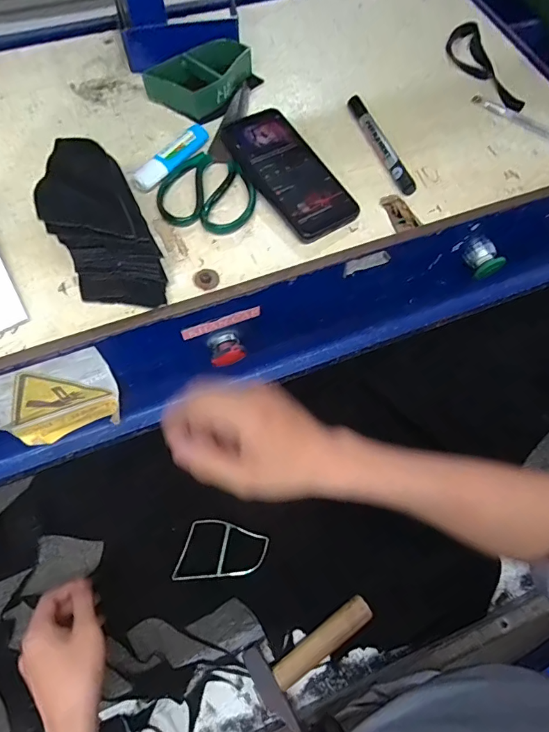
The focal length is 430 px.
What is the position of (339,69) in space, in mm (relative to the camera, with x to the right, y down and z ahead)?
(80, -364, 534)

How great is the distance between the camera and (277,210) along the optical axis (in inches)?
17.21

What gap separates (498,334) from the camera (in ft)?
2.349

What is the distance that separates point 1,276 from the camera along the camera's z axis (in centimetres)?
39.3

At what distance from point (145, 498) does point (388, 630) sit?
0.366 metres

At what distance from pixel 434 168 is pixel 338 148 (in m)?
0.108

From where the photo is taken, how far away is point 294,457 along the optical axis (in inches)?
13.93

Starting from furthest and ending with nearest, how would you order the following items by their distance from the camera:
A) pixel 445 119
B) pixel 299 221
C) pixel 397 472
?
pixel 445 119 > pixel 299 221 > pixel 397 472

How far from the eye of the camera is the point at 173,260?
1.373 ft

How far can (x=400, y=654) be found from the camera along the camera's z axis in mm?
569

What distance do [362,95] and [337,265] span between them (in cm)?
23.9

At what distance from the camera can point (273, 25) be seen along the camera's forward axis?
1.837 ft

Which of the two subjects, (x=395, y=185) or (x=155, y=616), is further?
(x=155, y=616)

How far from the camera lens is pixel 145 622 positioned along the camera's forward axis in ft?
1.791

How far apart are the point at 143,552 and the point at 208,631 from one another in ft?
0.422

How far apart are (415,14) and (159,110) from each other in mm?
367

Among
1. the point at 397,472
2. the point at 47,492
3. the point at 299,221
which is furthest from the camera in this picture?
the point at 47,492

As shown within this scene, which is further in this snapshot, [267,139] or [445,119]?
[445,119]

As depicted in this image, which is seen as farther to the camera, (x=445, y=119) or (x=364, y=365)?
(x=364, y=365)

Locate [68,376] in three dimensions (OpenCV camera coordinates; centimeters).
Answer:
(-19.7, 1.0, 41.5)

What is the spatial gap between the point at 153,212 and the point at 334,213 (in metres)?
0.181

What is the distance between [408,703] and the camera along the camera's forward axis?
0.385 m

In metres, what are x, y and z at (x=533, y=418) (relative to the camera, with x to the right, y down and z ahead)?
(0.409, 0.083, 0.688)
